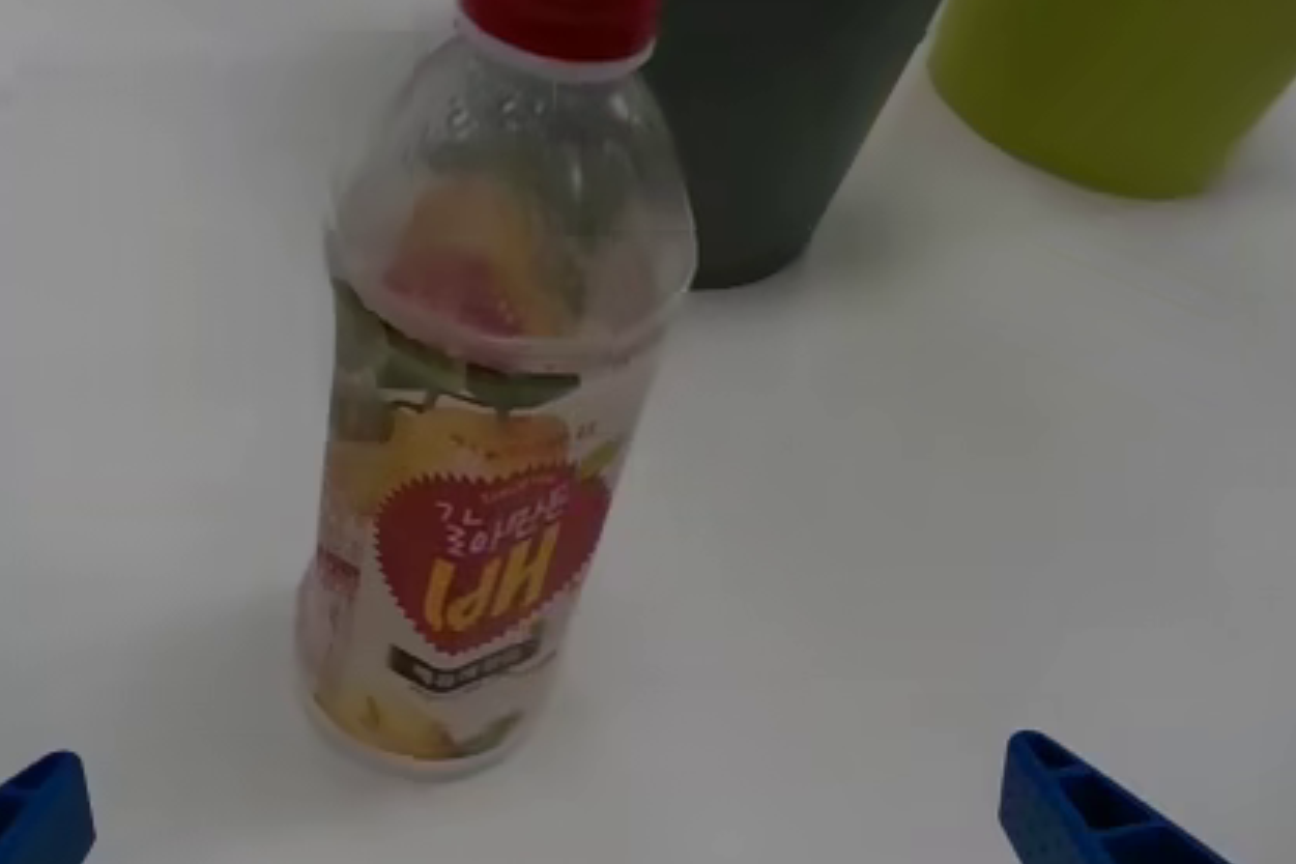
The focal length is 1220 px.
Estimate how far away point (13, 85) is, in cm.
46.6
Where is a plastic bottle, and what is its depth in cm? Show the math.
Position in the image: (489, 340)
Endpoints: (327, 248), (658, 366)
Size in pixels = √((658 - 327)² + (366 - 248)²) = 351 px
Physical size ≈ 6.4 cm
Depth = focal length · physical size / size in pixels = 1220 · 6.4 / 351 = 22.2 cm
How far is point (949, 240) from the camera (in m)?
0.521
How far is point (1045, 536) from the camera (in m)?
0.406
